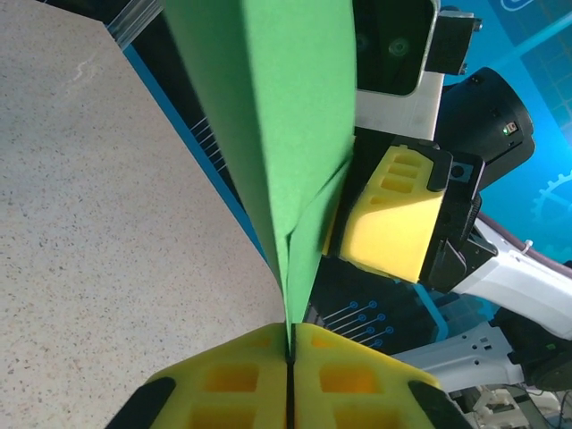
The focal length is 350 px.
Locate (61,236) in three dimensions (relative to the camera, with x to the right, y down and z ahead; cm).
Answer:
(-25.5, 2.5, 39.2)

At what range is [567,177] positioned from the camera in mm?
575

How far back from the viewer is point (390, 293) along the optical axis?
2.552ft

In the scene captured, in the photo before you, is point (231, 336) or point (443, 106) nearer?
point (443, 106)

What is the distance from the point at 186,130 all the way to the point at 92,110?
253 mm

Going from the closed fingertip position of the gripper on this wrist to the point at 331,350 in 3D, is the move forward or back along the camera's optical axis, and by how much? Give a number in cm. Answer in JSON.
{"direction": "back", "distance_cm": 1.9}

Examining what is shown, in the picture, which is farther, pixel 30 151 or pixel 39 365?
pixel 30 151

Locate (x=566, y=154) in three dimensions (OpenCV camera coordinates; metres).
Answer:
(0.462, -0.099, 0.567)

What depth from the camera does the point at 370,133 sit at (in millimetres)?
173

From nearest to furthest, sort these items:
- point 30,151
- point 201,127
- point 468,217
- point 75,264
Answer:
point 468,217 < point 75,264 < point 30,151 < point 201,127

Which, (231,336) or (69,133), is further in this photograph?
(231,336)

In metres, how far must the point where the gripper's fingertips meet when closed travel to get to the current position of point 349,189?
0.100

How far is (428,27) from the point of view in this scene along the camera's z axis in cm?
14.6

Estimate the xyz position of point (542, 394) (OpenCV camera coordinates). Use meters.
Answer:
(0.393, 0.277, 0.528)

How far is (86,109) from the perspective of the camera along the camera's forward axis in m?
0.531

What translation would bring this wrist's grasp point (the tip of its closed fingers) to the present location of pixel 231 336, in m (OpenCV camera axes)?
(-0.086, 0.157, 0.450)

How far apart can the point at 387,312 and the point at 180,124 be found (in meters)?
0.630

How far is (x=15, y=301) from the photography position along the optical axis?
321mm

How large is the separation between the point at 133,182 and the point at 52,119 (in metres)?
0.133

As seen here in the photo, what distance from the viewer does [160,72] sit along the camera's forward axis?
2.558ft

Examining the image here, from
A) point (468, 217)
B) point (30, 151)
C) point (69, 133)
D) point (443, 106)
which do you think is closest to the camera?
point (468, 217)

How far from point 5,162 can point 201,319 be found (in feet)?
1.016

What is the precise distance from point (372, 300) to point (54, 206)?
641mm

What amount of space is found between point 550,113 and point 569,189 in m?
0.133

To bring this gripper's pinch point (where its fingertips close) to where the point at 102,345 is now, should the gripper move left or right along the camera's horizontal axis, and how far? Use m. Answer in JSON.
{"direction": "left", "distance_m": 0.197}

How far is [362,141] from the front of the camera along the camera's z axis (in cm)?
17.4

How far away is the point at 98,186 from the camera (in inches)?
18.71
